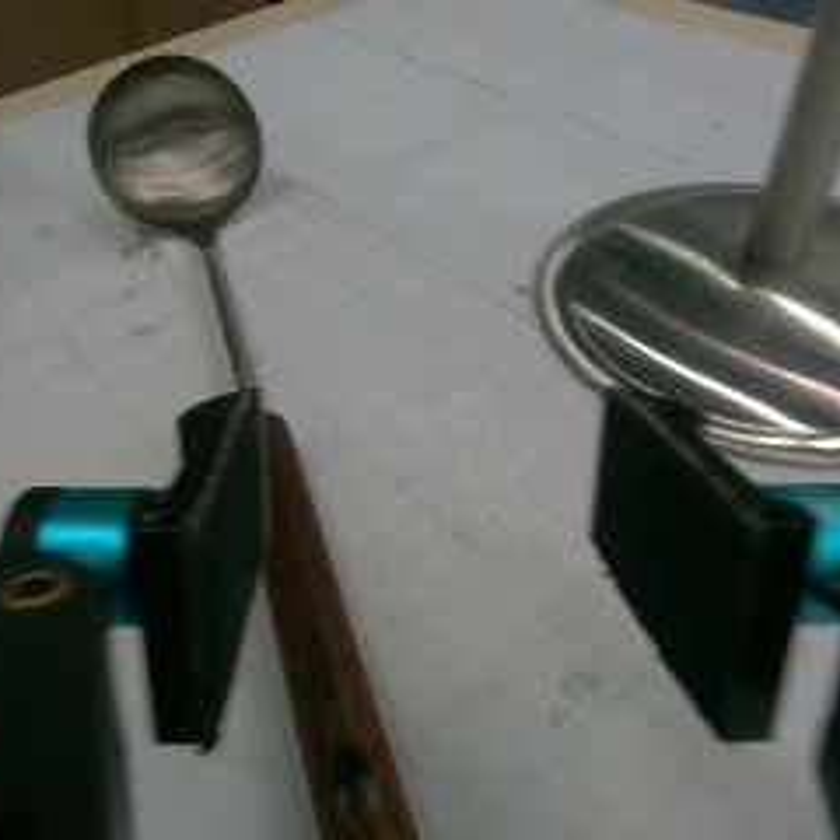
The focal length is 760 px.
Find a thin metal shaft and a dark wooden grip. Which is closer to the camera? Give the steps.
Thin metal shaft: at (789, 208), depth ≈ 22.7 cm
Dark wooden grip: at (362, 806), depth ≈ 14.1 cm
Compare the depths: 14.1 < 22.7
Closer: dark wooden grip
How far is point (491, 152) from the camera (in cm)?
35.0
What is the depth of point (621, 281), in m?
0.26
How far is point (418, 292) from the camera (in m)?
0.28
